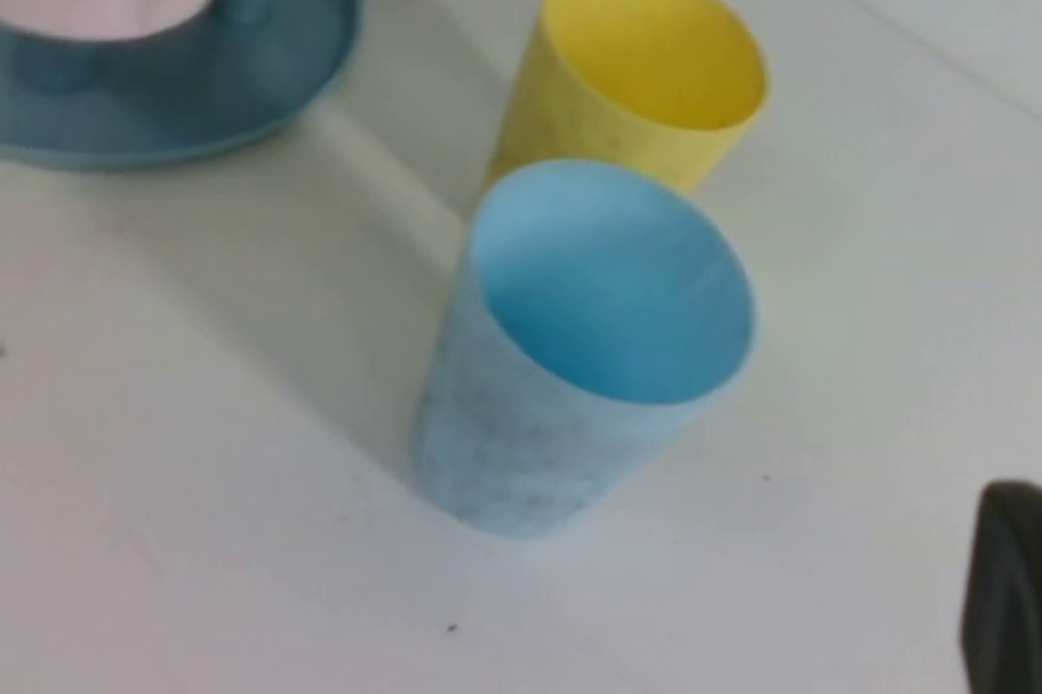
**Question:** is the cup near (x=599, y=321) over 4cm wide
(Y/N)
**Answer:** Y.

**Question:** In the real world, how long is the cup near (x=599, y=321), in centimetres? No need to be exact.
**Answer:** About 10cm.

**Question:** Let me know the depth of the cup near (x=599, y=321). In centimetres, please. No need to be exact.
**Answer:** Maybe 34cm.

